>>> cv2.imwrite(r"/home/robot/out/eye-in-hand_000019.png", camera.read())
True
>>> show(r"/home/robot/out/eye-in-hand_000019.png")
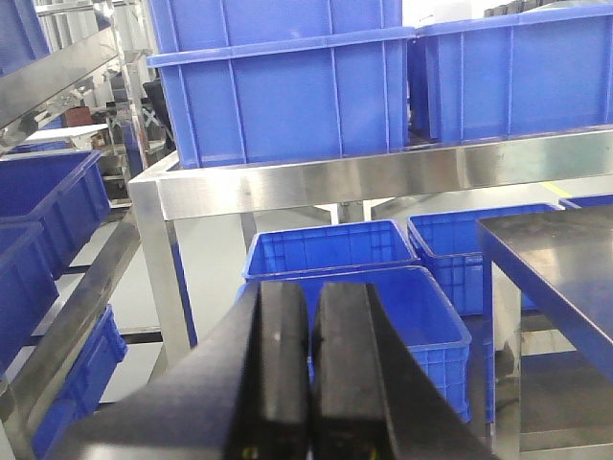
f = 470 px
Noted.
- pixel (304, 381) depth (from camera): 87 millimeters
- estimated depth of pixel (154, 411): 65 millimeters
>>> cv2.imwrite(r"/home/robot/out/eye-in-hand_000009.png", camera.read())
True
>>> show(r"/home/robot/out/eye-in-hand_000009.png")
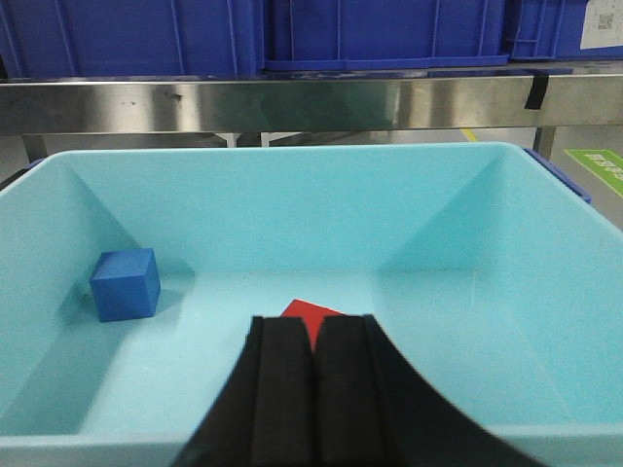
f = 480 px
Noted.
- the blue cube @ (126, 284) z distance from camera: 307 millimeters
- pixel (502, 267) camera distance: 332 millimeters
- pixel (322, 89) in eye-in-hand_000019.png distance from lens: 632 millimeters
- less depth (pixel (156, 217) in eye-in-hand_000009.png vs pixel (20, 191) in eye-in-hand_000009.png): pixel (20, 191) in eye-in-hand_000009.png
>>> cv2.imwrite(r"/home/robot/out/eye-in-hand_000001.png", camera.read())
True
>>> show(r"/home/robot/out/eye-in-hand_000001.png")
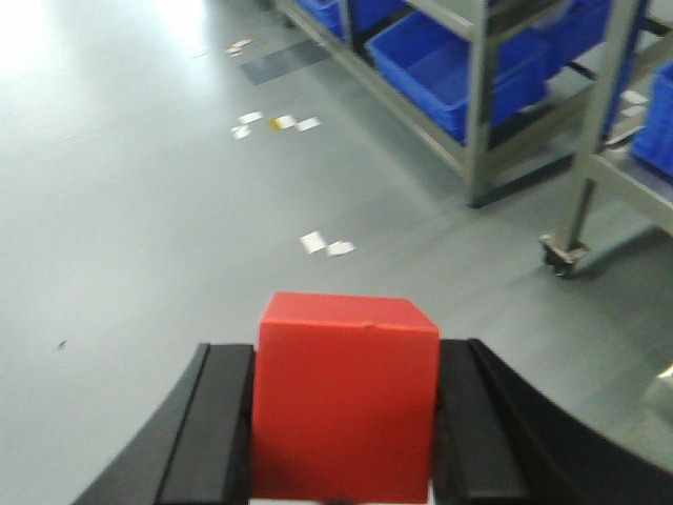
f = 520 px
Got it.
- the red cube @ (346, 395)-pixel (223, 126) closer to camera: the red cube @ (346, 395)
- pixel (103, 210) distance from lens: 1572 millimeters
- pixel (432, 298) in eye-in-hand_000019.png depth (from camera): 973 millimeters
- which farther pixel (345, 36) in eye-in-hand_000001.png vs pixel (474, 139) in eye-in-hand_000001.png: pixel (345, 36) in eye-in-hand_000001.png
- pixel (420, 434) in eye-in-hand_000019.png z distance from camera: 65 millimeters
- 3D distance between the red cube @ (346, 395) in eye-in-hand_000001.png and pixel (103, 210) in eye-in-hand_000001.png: 1629 millimeters
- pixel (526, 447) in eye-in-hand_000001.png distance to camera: 81 millimeters
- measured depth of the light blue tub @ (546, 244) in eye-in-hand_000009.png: 275 millimeters
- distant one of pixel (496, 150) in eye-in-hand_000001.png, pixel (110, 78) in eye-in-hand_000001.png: pixel (110, 78) in eye-in-hand_000001.png
